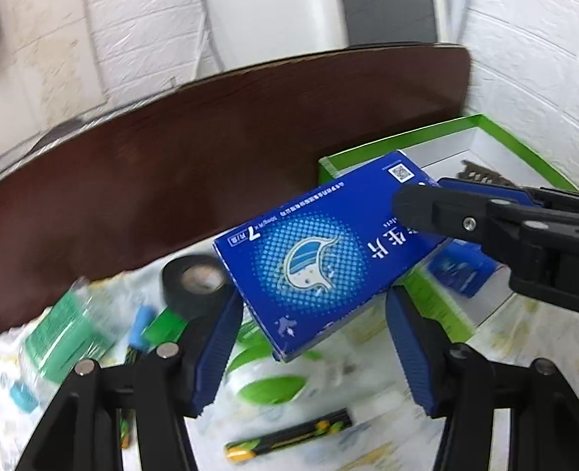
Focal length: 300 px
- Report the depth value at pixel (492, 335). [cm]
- I'd estimate 22.0 cm.
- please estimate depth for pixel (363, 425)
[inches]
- Its depth is about 7.5 in.
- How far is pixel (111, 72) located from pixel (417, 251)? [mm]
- It's about 722 mm.
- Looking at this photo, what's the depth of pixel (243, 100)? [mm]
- 211 mm or so.
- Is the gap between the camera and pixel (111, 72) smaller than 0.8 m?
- Yes.
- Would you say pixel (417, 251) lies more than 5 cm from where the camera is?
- Yes.
